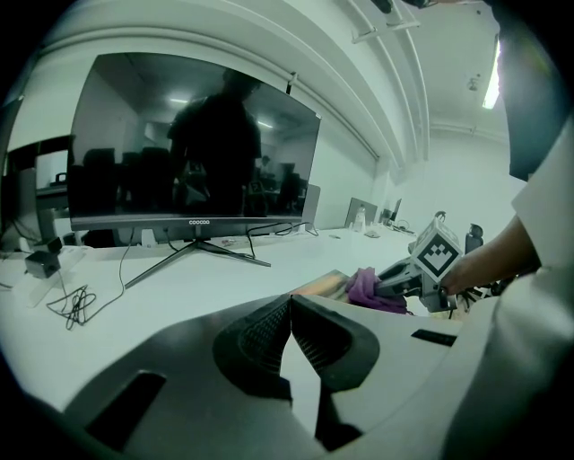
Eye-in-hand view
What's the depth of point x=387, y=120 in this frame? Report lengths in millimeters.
That's 1063 millimeters.
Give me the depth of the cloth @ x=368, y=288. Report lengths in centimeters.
24.4 centimeters, roughly.
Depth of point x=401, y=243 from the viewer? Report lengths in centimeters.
The camera is 83.6 centimeters from point x=401, y=243.
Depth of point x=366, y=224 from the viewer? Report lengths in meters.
Around 1.302 meters.
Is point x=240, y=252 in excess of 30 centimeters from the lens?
yes
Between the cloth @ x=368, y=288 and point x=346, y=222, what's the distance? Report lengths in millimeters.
Roughly 828 millimeters.
